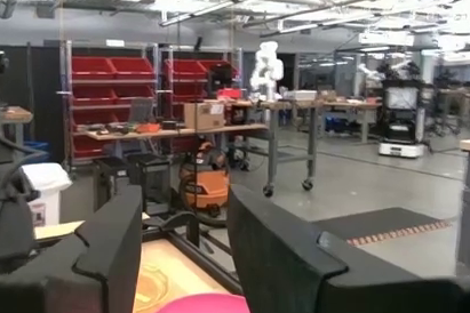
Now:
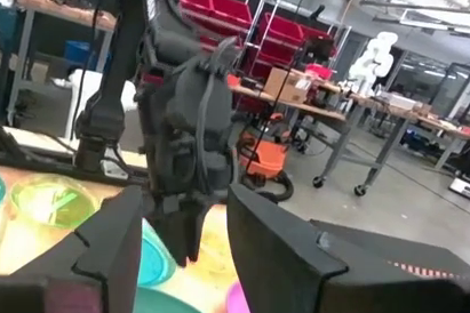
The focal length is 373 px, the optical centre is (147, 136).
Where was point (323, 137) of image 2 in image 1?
[257, 149]
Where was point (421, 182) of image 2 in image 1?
[355, 157]
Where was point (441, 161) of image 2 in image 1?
[365, 133]
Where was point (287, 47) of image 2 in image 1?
[195, 82]
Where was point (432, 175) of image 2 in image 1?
[363, 148]
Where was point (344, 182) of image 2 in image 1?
[291, 182]
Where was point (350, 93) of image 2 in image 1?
[260, 102]
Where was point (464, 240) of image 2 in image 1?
[409, 194]
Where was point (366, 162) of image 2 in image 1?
[300, 157]
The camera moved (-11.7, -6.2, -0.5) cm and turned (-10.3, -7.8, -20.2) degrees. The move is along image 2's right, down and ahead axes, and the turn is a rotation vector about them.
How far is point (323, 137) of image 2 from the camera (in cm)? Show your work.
Same point in image 1: (257, 149)
Lens distortion: small
Without the rotation = (257, 149) rotated by (10.3, 7.8, 20.2) degrees = (314, 130)
Disparity in x = 314 - 323 = -9 px, too small to triangulate
Depth by eye ≈ 395.5 cm
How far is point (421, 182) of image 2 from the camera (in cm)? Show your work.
Same point in image 1: (355, 157)
Lens distortion: small
Without the rotation = (355, 157) rotated by (10.3, 7.8, 20.2) degrees = (413, 176)
Disparity in x = 413 - 421 = -8 px, too small to triangulate
Depth by eye ≈ 475.0 cm
